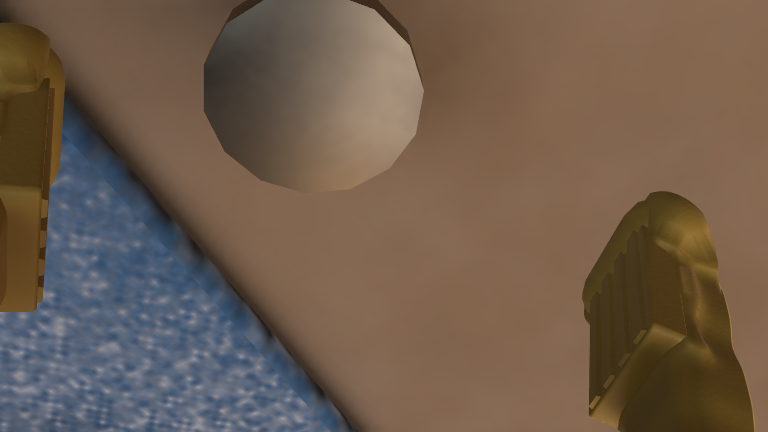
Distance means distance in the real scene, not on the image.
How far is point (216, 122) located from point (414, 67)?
0.041 meters

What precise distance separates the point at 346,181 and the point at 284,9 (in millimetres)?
39

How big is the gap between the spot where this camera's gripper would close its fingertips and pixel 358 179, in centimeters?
2.0

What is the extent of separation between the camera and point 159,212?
20.6 cm

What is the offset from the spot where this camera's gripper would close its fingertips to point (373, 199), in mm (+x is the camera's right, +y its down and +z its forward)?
(3, 2, 81)

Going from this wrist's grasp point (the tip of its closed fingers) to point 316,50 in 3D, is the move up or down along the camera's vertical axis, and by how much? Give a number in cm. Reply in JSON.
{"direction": "up", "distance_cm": 2.4}

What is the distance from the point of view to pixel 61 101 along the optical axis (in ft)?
0.385

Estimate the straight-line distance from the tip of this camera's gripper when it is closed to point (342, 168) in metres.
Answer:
0.018

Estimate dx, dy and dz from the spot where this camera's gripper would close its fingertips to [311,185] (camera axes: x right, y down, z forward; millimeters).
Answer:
(-10, 0, 20)

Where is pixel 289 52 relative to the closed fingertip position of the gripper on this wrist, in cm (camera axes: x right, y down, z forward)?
(-1.2, -2.4, 0.2)

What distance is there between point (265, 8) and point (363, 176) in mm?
40

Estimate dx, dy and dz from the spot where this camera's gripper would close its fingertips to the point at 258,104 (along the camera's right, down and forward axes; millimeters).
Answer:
(-19, -15, 7)

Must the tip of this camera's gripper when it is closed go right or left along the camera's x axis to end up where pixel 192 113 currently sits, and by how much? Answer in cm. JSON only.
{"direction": "left", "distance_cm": 4.6}

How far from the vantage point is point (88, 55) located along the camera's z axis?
0.188 metres

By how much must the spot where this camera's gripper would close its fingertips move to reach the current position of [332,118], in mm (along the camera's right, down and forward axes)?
(-4, -12, 8)

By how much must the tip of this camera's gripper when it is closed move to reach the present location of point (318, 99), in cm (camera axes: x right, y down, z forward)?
(-0.7, -1.6, 0.6)

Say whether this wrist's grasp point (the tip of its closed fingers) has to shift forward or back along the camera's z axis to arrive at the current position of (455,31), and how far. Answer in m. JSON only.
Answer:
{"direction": "forward", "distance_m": 0.052}

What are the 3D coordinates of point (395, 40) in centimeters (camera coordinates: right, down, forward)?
(0.2, -3.3, 13.8)

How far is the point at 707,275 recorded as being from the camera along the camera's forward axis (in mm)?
126

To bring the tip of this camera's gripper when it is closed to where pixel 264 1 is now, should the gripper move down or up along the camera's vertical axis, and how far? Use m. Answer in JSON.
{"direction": "up", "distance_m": 0.032}
